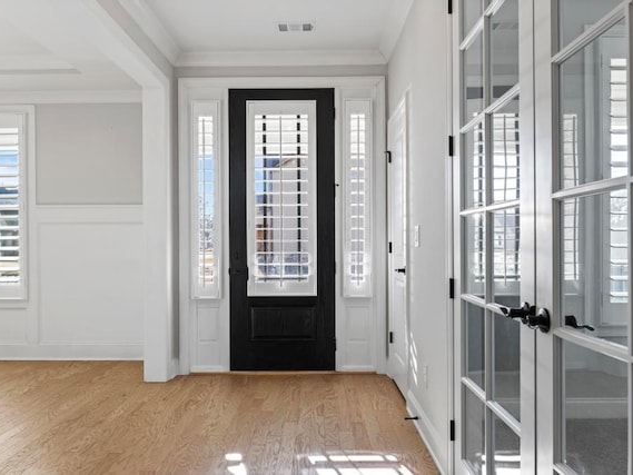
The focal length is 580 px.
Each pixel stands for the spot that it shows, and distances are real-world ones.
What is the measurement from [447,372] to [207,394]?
7.32 ft

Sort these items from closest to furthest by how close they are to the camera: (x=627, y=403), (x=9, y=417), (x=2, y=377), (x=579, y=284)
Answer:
1. (x=627, y=403)
2. (x=579, y=284)
3. (x=9, y=417)
4. (x=2, y=377)

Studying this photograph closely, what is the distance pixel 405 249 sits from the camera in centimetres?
404

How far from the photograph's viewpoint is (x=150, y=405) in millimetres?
4042

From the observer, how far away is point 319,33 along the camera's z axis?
4528mm

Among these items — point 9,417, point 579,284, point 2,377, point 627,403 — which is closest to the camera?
point 627,403

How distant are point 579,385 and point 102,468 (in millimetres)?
2403

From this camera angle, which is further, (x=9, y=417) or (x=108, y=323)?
(x=108, y=323)

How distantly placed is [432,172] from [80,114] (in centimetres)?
385

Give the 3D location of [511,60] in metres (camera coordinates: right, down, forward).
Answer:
(0.64, -0.58, 1.91)

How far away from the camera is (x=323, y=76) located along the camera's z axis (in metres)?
5.02

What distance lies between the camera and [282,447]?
3218 millimetres

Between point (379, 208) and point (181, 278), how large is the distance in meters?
1.80

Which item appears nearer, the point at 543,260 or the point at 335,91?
the point at 543,260

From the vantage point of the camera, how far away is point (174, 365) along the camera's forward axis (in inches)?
192

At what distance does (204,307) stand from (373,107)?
2.27m

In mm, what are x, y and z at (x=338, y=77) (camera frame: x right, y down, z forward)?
(192, -1386, 5027)

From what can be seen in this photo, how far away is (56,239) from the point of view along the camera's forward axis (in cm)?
551

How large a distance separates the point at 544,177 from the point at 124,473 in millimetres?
2406

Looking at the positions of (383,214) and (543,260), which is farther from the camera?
(383,214)

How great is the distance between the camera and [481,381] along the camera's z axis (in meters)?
2.24

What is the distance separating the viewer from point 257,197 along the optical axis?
4993 millimetres

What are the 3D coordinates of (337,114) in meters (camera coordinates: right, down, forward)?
(0.18, -1.07, 5.03)
